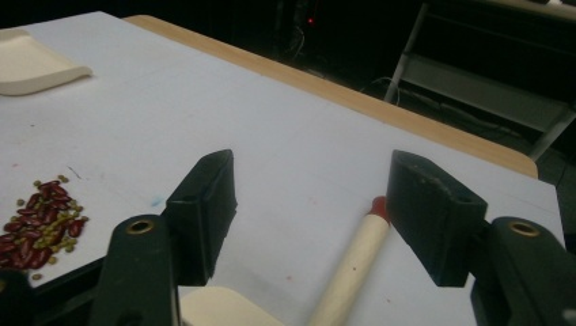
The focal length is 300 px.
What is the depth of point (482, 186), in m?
0.325
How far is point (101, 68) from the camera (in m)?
0.418
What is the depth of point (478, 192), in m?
0.318
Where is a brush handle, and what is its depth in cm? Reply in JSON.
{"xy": [333, 309], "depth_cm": 19.5}
